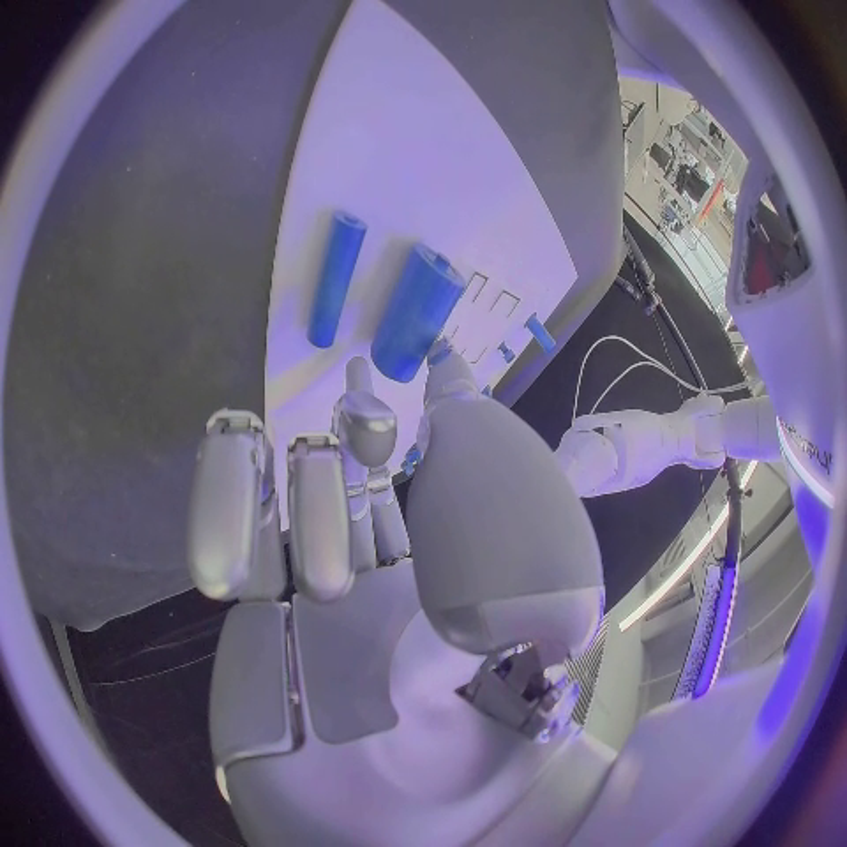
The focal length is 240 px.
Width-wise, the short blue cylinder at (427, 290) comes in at 0.031 m.
